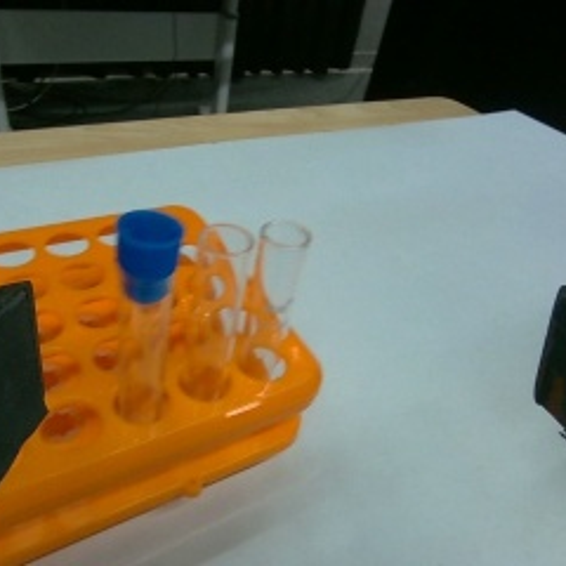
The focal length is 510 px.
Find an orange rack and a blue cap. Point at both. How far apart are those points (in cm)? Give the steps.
Orange rack: at (100, 468), depth ≈ 14.8 cm
Blue cap: at (147, 241), depth ≈ 11.8 cm
Gap across the image ≈ 6.6 cm
Depth gap = 14.8 − 11.8 = 3.0 cm
Distance = √(gap across the image² + depth gap²) = √(6.6² + 3.0²) = 7.2 cm
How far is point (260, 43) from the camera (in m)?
2.284
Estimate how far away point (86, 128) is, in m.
0.456
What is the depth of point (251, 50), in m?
2.282
